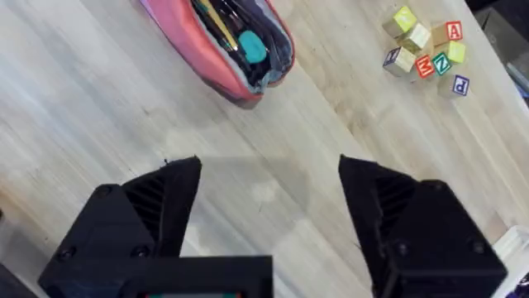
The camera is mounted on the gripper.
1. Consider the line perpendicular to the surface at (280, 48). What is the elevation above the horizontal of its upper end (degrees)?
2 degrees
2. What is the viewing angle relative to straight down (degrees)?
14 degrees
